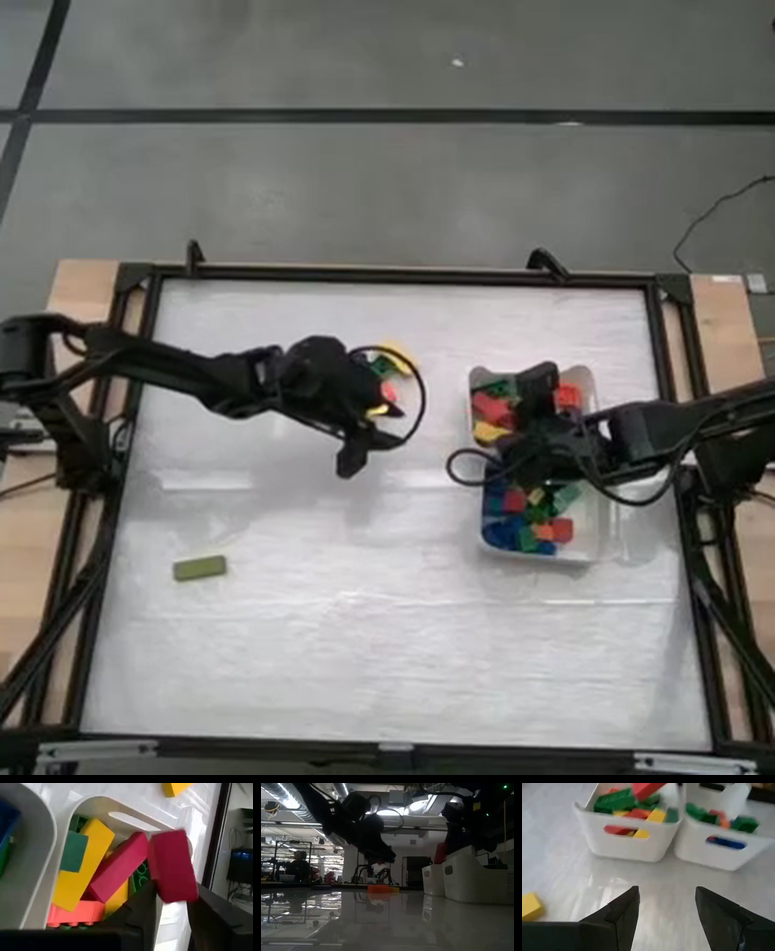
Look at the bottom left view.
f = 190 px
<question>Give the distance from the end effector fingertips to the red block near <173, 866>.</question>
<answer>3.0 centimeters</answer>
